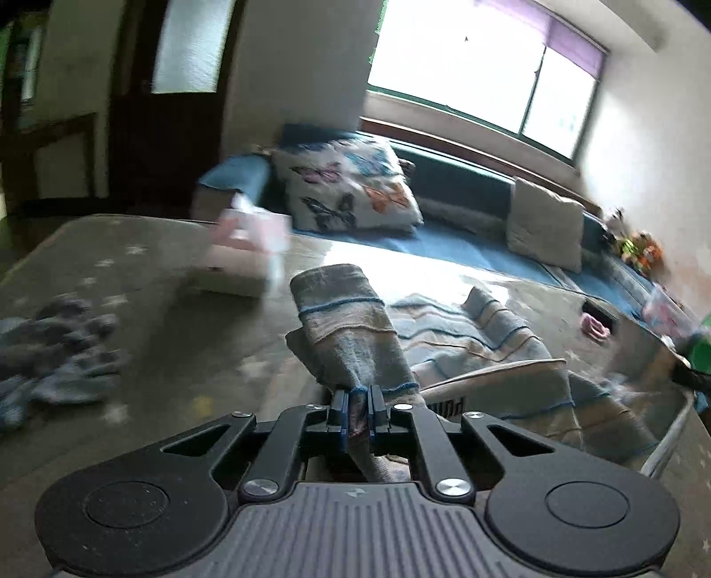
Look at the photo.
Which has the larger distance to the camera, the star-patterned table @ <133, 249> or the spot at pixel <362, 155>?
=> the spot at pixel <362, 155>
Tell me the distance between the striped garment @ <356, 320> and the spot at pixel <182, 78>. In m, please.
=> about 2.45 m
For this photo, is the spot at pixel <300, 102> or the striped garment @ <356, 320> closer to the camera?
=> the striped garment @ <356, 320>
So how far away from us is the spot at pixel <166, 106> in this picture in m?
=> about 1.56 m
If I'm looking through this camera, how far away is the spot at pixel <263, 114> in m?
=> about 1.58 m
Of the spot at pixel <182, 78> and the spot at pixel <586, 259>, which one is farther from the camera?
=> the spot at pixel <586, 259>
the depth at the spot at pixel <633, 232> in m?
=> about 1.79 m
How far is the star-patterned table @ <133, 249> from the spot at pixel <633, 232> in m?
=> about 2.81 m
